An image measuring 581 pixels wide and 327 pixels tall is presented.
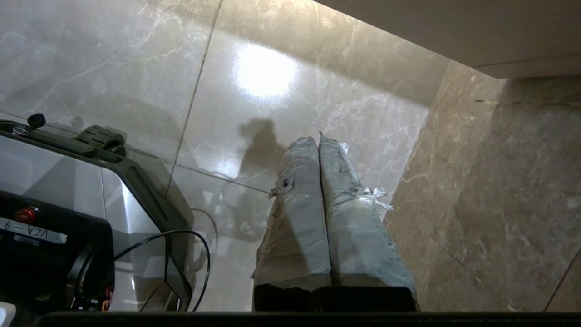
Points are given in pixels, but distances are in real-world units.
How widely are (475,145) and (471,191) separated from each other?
0.094 m

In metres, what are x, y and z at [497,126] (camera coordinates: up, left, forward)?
(0.071, -0.374, 0.534)

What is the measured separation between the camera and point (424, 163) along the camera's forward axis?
716 millimetres

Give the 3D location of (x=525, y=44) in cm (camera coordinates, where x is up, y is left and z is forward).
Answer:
(16.2, -30.8, 38.5)

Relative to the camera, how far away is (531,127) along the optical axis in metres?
0.468

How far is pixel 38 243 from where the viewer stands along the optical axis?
0.500 m

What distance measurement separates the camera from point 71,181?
0.471 meters

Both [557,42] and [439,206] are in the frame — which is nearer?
[557,42]

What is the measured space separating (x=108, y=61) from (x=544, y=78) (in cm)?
85.4

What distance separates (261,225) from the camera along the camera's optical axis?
790mm

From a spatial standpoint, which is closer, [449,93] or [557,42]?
[557,42]

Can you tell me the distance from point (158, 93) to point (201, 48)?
0.477 feet

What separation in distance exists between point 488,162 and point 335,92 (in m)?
0.362

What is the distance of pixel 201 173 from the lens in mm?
739

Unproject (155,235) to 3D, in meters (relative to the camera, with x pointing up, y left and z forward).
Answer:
(-0.125, 0.246, 0.521)

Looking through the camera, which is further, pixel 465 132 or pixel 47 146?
pixel 465 132

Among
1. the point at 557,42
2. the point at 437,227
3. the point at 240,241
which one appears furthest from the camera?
the point at 240,241

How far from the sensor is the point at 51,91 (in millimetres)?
658

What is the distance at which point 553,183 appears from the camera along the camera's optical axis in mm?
413

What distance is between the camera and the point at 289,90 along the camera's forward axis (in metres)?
0.711

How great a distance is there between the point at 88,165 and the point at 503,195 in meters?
0.681

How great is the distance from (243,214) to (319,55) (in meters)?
0.445

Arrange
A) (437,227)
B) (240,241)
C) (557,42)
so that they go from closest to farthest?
(557,42) → (437,227) → (240,241)
